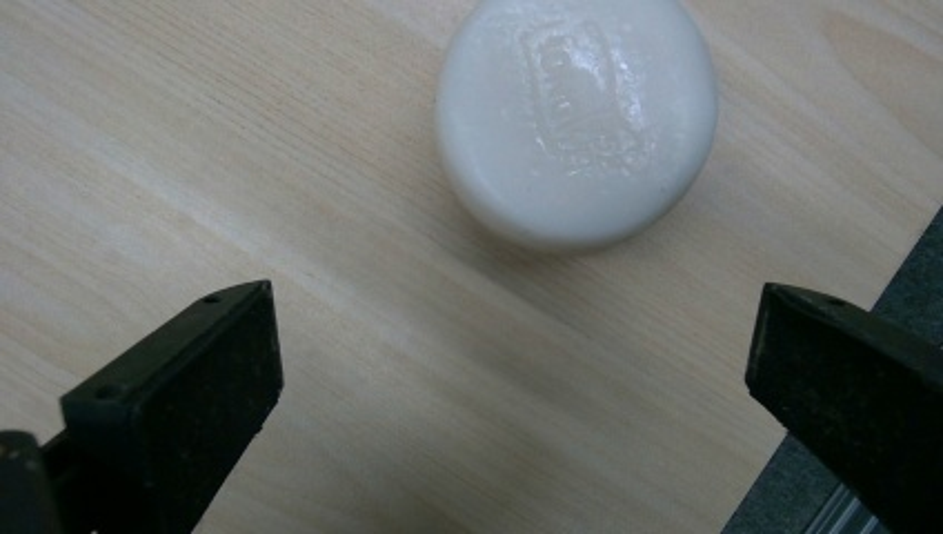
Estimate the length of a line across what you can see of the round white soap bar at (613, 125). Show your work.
Actual span ≈ 6.1 cm
Endpoints: (437, 125), (715, 125)
Span in the image = 715 − 437 = 278 px
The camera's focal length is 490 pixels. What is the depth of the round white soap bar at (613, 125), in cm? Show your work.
Distance from the camera = focal length × actual span / span in the image = 490 × 6.1 / 278 = 10.8 cm
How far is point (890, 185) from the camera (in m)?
0.141
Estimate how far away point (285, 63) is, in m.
0.143
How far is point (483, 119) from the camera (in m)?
0.106
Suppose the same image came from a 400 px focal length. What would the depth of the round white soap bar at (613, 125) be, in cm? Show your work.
Distance from the camera = focal length × actual span / span in the image = 400 × 6.1 / 278 = 8.8 cm
